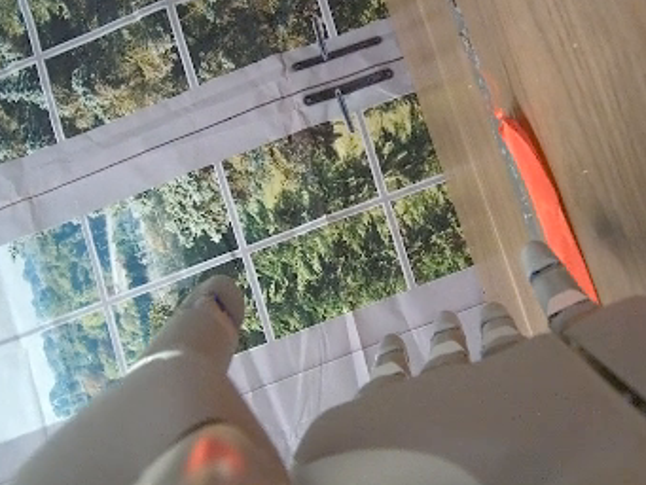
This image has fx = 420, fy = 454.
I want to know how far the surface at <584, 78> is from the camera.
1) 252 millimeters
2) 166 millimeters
2) 166 millimeters
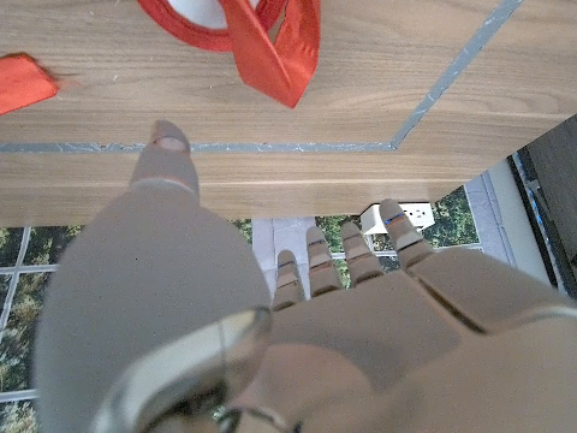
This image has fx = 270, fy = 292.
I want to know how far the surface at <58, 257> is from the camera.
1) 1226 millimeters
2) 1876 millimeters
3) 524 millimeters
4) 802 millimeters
3) 524 millimeters
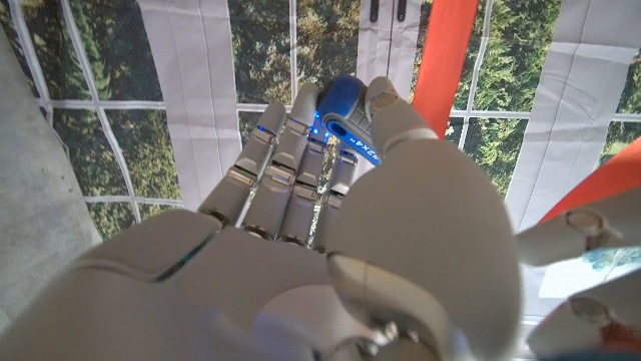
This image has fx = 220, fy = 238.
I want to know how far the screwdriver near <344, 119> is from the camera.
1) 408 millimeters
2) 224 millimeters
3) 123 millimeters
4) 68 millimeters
3) 123 millimeters
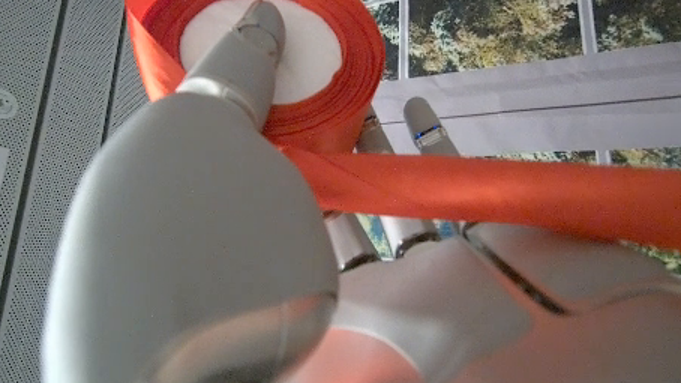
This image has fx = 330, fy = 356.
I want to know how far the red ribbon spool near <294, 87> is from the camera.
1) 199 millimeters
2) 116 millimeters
2) 116 millimeters
